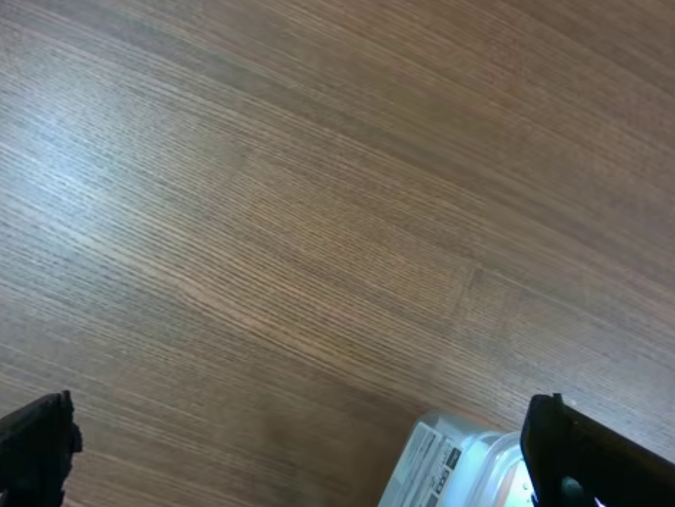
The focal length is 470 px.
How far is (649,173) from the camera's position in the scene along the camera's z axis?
14.20 inches

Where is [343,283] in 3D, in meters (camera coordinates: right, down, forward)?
(0.003, 0.018, 0.293)

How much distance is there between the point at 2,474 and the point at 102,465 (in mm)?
211

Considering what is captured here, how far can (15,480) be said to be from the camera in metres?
0.073

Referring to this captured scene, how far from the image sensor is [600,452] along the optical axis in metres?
0.074

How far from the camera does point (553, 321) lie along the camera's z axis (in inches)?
12.90

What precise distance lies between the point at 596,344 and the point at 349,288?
0.181m

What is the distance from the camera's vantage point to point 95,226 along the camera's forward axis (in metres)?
0.259

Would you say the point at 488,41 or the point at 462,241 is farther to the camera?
the point at 488,41

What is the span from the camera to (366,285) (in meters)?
0.296

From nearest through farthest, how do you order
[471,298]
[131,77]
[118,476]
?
1. [118,476]
2. [131,77]
3. [471,298]

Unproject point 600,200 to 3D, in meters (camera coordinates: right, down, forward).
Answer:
(0.188, -0.038, 0.348)

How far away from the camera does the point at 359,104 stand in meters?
0.308

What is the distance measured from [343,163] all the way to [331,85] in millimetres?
52

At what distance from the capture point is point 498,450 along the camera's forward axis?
0.205m

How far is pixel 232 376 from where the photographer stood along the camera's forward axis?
0.886 ft

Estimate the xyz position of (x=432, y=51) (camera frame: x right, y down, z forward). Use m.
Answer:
(0.065, -0.139, 0.326)

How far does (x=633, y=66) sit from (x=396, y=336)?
0.908ft

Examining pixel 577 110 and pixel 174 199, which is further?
pixel 577 110

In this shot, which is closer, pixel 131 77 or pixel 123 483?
pixel 123 483

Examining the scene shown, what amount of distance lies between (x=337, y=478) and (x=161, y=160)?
218 millimetres

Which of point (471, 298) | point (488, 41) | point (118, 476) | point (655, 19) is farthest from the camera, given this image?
point (655, 19)

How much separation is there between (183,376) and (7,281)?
11.1 cm
